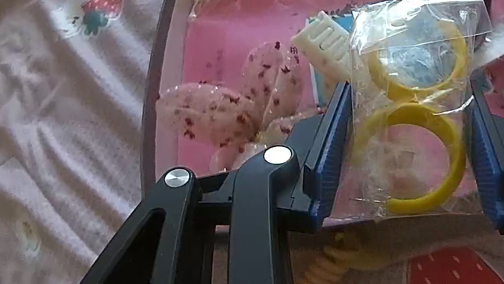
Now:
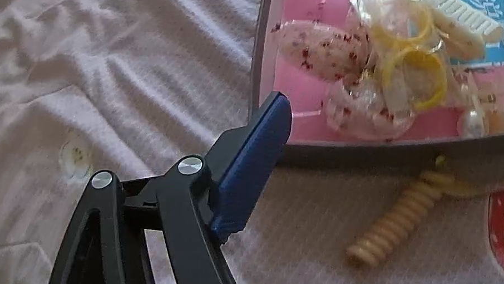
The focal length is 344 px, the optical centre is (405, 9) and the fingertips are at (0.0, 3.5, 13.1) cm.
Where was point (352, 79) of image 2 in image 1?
[240, 144]
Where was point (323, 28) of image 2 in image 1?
[210, 89]
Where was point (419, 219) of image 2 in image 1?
out of view
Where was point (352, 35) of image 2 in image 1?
[246, 91]
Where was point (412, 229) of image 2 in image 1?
out of view
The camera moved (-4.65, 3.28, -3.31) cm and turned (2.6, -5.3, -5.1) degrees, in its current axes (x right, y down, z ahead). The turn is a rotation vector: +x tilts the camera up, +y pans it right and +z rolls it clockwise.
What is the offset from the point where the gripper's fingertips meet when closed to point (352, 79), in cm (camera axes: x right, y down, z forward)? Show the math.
In image 1: (240, 144)
Lens distortion: too large to triangulate
Estimated depth ≈ 18.7 cm
Right of the camera = (x − centre x) × depth ÷ focal length = (352 − 405) × 18.7 ÷ 344 = -2.9 cm
Down from the camera = (y − centre y) × depth ÷ focal length = (79 − 9) × 18.7 ÷ 344 = 3.8 cm
From the fingertips = (right, down, depth) − fingertips = (-2.9, 3.8, 18.7) − (0.0, 3.5, 13.1) = (-2.9, 0.3, 5.6) cm
Between the fingers? no
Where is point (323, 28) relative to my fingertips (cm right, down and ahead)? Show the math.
In image 1: (210, 89)
Lens distortion: too large to triangulate
Estimated depth ≈ 19.4 cm
Right of the camera = (x − centre x) × depth ÷ focal length = (323 − 405) × 19.4 ÷ 344 = -4.6 cm
Down from the camera = (y − centre y) × depth ÷ focal length = (28 − 9) × 19.4 ÷ 344 = 1.1 cm
From the fingertips = (right, down, depth) − fingertips = (-4.6, 1.1, 19.4) − (0.0, 3.5, 13.1) = (-4.6, -2.4, 6.3) cm
Between the fingers? no
